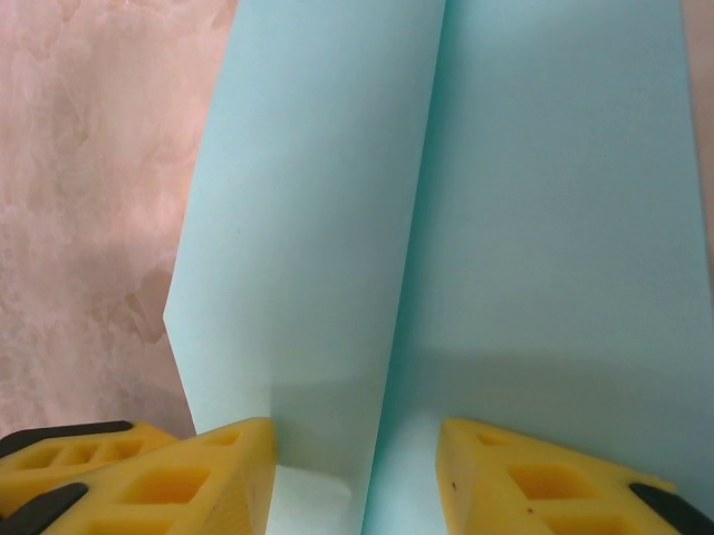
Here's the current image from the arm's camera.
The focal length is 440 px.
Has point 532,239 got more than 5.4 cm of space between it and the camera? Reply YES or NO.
YES
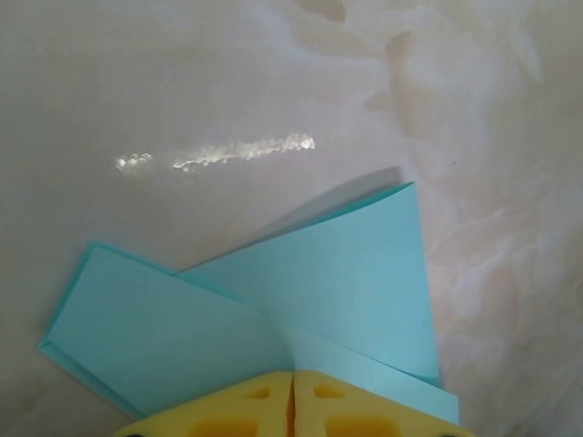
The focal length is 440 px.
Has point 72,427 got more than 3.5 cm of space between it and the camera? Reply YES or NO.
YES
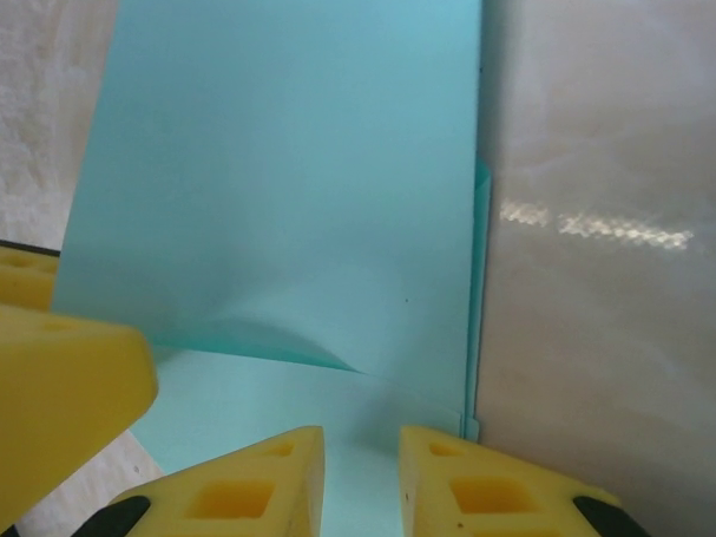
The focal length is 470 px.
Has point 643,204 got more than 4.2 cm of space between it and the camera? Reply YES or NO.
YES
